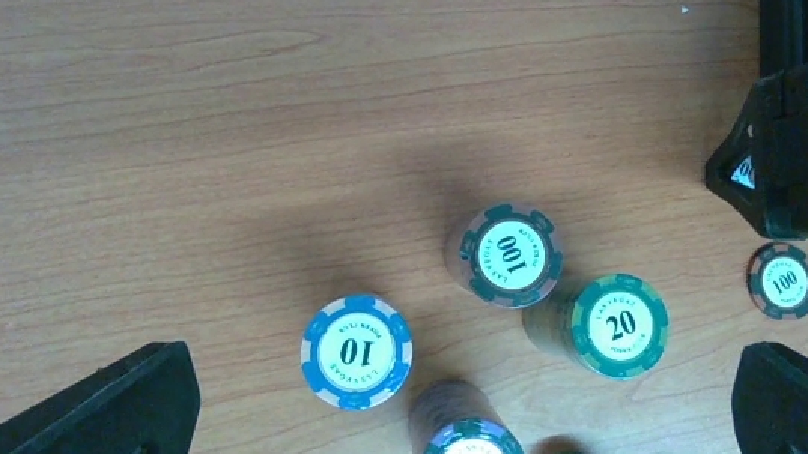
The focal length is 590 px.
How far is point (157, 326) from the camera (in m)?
0.265
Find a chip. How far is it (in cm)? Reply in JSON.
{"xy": [357, 343], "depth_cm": 21.0}
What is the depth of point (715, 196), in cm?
31.2
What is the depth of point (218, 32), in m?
0.292
